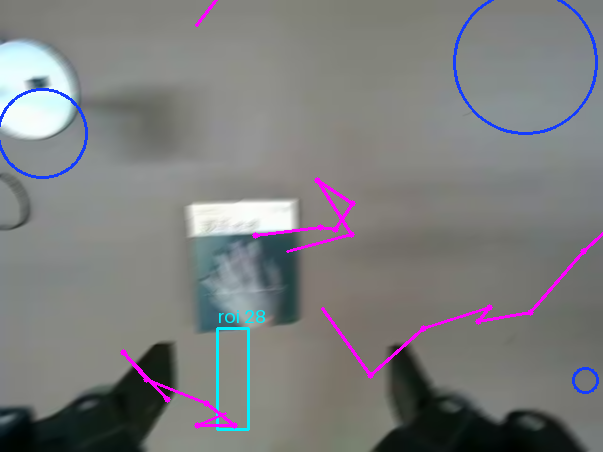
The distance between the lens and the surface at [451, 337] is 634 millimeters.
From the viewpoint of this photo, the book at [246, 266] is 588 millimeters away.
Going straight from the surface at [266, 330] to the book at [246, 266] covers 128 millimeters.
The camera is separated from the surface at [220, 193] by 587 millimeters.
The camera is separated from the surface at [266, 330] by 634 millimeters.
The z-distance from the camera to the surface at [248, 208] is 569 millimeters.
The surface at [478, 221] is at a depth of 593 millimeters.
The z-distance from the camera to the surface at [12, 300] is 621 millimeters.
